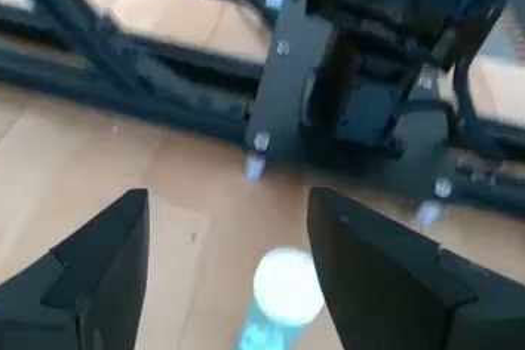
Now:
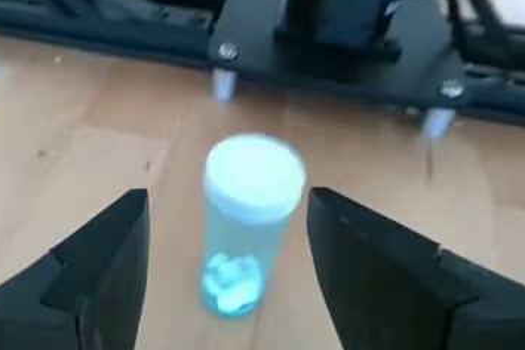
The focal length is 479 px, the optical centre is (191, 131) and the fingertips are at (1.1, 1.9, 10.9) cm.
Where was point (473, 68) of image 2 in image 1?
[463, 165]
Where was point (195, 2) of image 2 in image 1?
[230, 81]
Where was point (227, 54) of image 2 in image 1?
[262, 145]
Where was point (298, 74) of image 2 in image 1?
[318, 166]
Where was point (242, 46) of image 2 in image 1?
[273, 136]
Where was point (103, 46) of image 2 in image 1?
[153, 121]
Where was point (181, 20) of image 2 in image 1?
[223, 107]
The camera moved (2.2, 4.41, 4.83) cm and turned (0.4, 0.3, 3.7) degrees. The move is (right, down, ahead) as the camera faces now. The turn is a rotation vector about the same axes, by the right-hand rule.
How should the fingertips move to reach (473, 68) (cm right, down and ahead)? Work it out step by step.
In image 1: (463, 165)
Lens distortion: small
With the camera's turn undone = (463, 165) rotated by (-0.4, -0.3, -3.7) degrees = (462, 151)
Parallax in y = 151 - 68 = 83 px
Pixels from centre = 151 - 131 = 20 px
Depth = (focal length · move down - pixels from centre · move ahead) / parallax = (479 · 4.41 - 20 · 4.83) / 83 = (2112.39 - 96.6) / 83 = 2015.79 / 83 = 24.3 cm
Right of the camera ≈ 14.5 cm
Down from the camera ≈ -3.2 cm
From the fingertips = (right, down, depth) - fingertips = (14.5, -3.2, 24.3) - (1.1, 1.9, 10.9) = (13.4, -5.1, 13.4) cm
Is that point where the fingertips would close? no
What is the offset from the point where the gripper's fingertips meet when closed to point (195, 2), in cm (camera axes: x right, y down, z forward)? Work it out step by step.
In image 1: (230, 81)
Lens distortion: small
With the camera's turn undone = (230, 81) rotated by (-0.4, -0.3, -3.7) degrees = (224, 82)
Parallax in y = 82 - 2 = 80 px
Pixels from centre = 82 - 131 = -49 px
Depth = (focal length · move down - pixels from centre · move ahead) / parallax = (479 · 4.41 - (-49) · 4.83) / 80 = (2112.39 - (-236.67)) / 80 = 2349.06 / 80 = 29.4 cm
Right of the camera = (x - centre x) · depth / focal length = (195 - 191) · 29.4 / 479 = 0.2 cm
Down from the camera = (y - centre y) · depth / focal length = (2 - 131) · 29.4 / 479 = -7.9 cm
From the fingertips = (right, down, depth) - fingertips = (0.2, -7.9, 29.4) - (1.1, 1.9, 10.9) = (-0.9, -9.8, 18.5) cm
Is that point where the fingertips would close? no
